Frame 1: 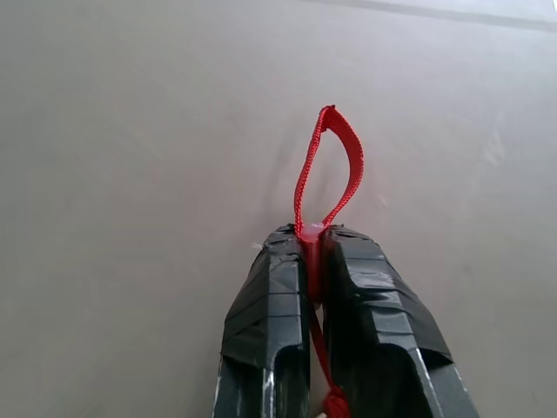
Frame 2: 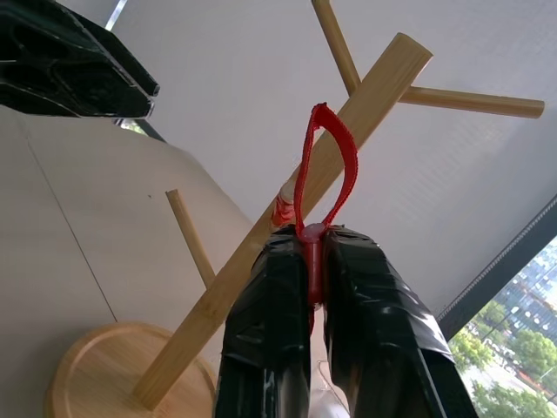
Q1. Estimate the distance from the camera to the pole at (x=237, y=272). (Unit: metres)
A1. 0.201 m

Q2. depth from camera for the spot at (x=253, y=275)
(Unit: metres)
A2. 0.075 m

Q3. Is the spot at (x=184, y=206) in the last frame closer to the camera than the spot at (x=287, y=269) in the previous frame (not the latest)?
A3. no

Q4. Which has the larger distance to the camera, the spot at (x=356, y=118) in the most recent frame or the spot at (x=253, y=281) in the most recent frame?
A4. the spot at (x=356, y=118) in the most recent frame

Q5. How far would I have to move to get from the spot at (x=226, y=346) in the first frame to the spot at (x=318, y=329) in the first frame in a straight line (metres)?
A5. 0.030 m

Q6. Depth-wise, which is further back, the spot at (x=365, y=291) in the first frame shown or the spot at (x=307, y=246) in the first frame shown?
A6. the spot at (x=307, y=246) in the first frame shown

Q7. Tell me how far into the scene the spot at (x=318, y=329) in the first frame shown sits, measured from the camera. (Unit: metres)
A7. 0.083 m

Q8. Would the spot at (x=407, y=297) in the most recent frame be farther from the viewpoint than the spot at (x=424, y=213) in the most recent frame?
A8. no

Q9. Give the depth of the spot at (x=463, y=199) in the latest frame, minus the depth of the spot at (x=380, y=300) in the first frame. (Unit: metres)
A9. 0.712 m

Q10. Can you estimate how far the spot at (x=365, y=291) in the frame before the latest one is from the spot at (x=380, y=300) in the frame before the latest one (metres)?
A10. 0.003 m

